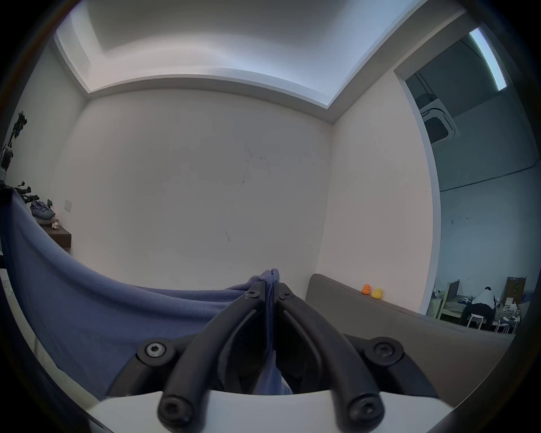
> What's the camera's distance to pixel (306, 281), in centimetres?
Close to 110.6 centimetres.
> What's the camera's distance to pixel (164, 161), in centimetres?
Close to 97.6 centimetres.
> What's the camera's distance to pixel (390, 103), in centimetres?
Close to 60.8 centimetres.
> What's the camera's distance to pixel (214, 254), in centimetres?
Close to 99.7 centimetres.
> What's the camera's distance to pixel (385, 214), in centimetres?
Close to 63.6 centimetres.
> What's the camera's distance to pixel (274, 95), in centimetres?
Close to 113.0 centimetres.
